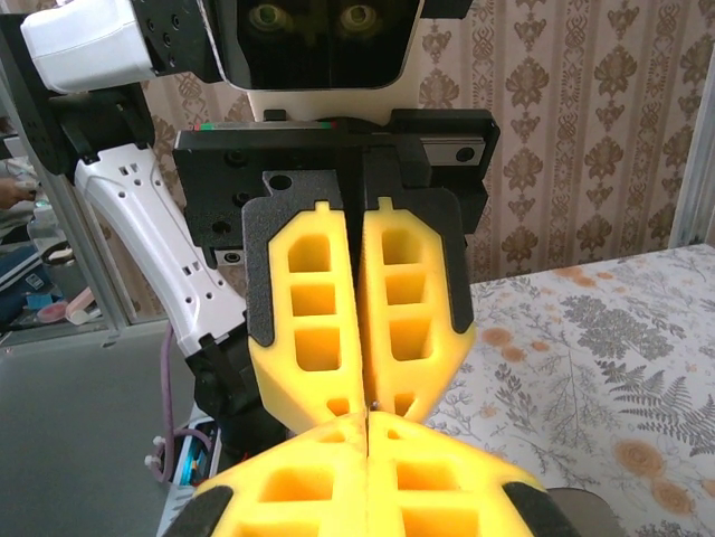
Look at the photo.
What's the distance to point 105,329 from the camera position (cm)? 72.1 centimeters.
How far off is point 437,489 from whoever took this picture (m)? 0.073 meters.
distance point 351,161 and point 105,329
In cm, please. 74.1 centimeters.
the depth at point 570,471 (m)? 0.401 meters.
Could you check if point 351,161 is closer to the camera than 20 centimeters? Yes.
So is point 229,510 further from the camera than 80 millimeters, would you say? No.
